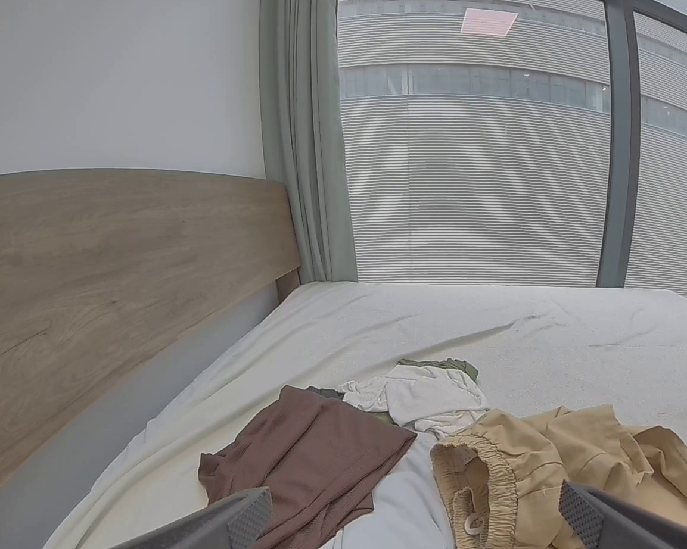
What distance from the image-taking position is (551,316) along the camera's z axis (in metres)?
0.867

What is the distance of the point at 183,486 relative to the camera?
36.8cm

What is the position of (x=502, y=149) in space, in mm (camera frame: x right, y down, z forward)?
(725, -628, 1332)

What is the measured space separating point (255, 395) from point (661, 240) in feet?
6.367

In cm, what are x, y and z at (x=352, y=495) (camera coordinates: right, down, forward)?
(0.1, 25.7, 30.7)

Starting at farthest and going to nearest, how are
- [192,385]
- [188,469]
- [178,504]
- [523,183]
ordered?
1. [523,183]
2. [192,385]
3. [188,469]
4. [178,504]

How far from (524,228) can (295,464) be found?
148.1 centimetres

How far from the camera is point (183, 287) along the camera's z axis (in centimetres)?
74.1

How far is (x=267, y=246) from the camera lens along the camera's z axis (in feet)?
3.970

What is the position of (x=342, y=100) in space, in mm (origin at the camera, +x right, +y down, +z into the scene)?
(-31, -841, 1443)

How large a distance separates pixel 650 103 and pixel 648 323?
119.5 cm

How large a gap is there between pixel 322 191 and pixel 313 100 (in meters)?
0.391

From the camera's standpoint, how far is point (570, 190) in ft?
4.234

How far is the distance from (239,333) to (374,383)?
1.939 ft

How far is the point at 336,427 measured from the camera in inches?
16.73

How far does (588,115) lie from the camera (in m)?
1.194

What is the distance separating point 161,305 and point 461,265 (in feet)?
4.208

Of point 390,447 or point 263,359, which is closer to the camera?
point 390,447

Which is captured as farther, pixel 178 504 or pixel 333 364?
pixel 333 364

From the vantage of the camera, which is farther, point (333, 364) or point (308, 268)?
point (308, 268)

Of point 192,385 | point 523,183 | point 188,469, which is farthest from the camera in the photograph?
point 523,183

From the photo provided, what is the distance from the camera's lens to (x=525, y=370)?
583 millimetres

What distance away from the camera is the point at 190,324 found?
0.743 m
